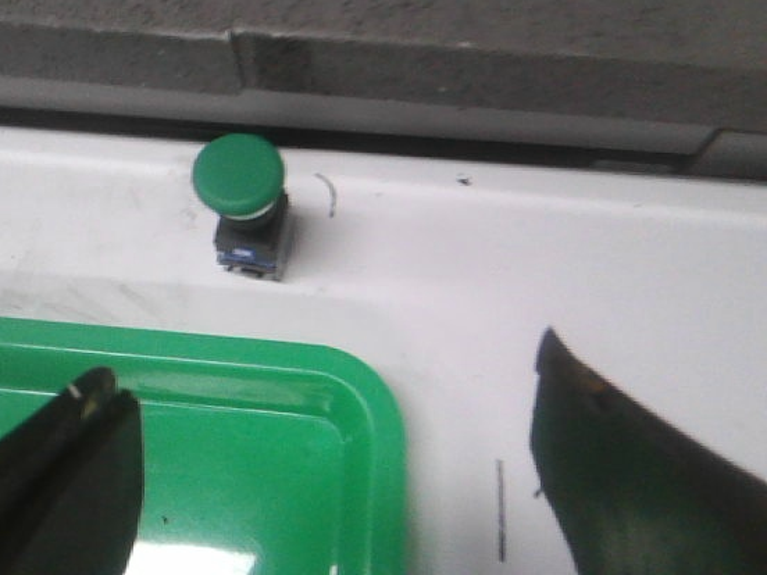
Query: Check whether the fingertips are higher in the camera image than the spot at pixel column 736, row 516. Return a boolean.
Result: True
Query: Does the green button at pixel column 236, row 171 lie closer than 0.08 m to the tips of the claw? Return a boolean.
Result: False
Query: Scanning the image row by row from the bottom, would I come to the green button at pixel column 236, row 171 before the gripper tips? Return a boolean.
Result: False
